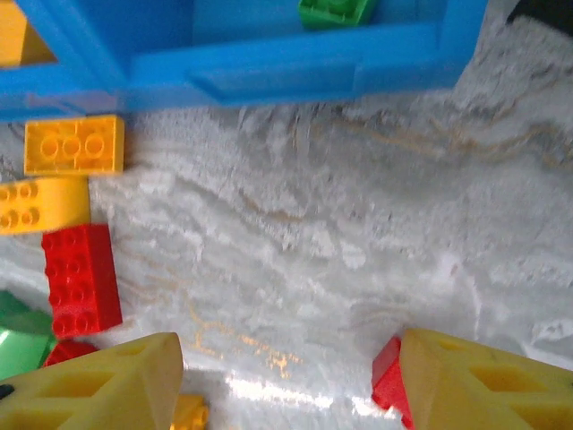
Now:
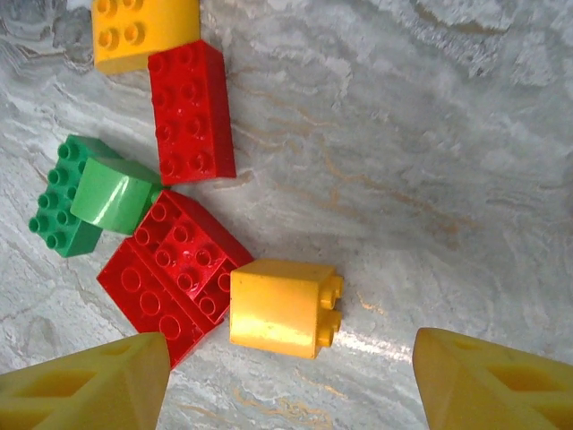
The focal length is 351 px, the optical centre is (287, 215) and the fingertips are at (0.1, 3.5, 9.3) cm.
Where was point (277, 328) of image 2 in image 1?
out of view
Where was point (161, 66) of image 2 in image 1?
[52, 245]
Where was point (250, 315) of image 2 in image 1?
out of view
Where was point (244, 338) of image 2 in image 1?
out of view
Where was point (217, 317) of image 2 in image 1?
out of view
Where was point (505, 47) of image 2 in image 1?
[303, 229]
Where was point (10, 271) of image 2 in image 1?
out of view
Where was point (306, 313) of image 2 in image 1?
out of view
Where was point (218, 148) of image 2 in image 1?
[102, 305]
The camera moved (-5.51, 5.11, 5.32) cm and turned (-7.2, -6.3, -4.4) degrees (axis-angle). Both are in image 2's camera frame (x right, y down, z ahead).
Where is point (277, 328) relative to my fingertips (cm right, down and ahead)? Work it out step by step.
In image 1: out of view, so can't triangulate
Estimated depth ≈ 14.0 cm
Right of the camera = (x − centre x) × depth ÷ focal length = (277 − 287) × 14.0 ÷ 351 = -0.4 cm
Down from the camera = (y − centre y) × depth ÷ focal length = (328 − 215) × 14.0 ÷ 351 = 4.5 cm
From the fingertips = (right, down, depth) − fingertips = (-0.4, 4.5, 14.0) − (0.1, 3.5, 9.3) = (-0.5, 1.0, 4.7) cm
Would closing now pinch that exact spot? no
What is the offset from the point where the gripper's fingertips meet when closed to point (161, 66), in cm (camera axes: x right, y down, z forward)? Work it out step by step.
In image 1: (52, 245)
Lens distortion: small
Without the rotation = (52, 245) rotated by (7.2, 6.3, 4.4) degrees = (104, 185)
Parallax in y = 185 − 66 = 119 px
Pixels from centre = 185 − 215 = -30 px
Depth = (focal length × move down − pixels from centre × move ahead) ÷ parallax = (351 × 5.11 − (-30) × 5.32) ÷ 119 = (1793.61 − (-159.6)) ÷ 119 = 1953.21 ÷ 119 = 16.4 cm
Right of the camera = (x − centre x) × depth ÷ focal length = (161 − 287) × 16.4 ÷ 351 = -5.9 cm
Down from the camera = (y − centre y) × depth ÷ focal length = (66 − 215) × 16.4 ÷ 351 = -7.0 cm
From the fingertips = (right, down, depth) − fingertips = (-5.9, -7.0, 16.4) − (0.1, 3.5, 9.3) = (-6.0, -10.5, 7.1) cm
Would closing now pinch that exact spot? no
